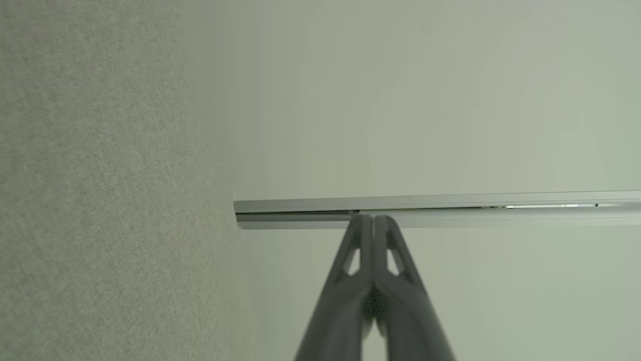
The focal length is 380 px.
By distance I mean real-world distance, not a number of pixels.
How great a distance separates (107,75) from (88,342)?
152 mm

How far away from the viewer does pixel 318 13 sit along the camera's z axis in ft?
2.053

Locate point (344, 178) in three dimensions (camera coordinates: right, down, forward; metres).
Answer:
(0.048, -0.005, 0.734)

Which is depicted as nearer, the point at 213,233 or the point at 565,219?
the point at 213,233

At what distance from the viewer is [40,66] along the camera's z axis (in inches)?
7.80

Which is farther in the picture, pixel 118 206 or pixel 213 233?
pixel 213 233

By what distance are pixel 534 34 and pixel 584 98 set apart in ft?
0.499

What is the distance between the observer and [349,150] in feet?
2.324

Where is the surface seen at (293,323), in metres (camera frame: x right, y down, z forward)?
(-0.063, 0.337, 0.891)

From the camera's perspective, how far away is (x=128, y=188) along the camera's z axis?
0.255 meters

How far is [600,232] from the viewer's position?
0.688 metres

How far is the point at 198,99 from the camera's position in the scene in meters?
0.379

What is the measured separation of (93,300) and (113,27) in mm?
164

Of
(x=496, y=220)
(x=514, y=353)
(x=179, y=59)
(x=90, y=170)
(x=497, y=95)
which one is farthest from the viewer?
(x=514, y=353)

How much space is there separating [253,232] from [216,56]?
35.1 cm

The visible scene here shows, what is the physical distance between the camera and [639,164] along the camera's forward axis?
634 mm

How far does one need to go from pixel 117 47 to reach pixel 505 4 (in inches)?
22.26

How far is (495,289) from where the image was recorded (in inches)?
30.57

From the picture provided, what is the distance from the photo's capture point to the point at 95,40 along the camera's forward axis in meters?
0.238

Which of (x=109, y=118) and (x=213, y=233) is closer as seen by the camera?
(x=109, y=118)

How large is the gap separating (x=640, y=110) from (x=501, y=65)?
0.925 feet

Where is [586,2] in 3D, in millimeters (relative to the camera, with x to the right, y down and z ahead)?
(428, -292, 550)

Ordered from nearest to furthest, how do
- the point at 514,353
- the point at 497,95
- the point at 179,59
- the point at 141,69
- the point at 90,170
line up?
the point at 90,170
the point at 141,69
the point at 179,59
the point at 497,95
the point at 514,353
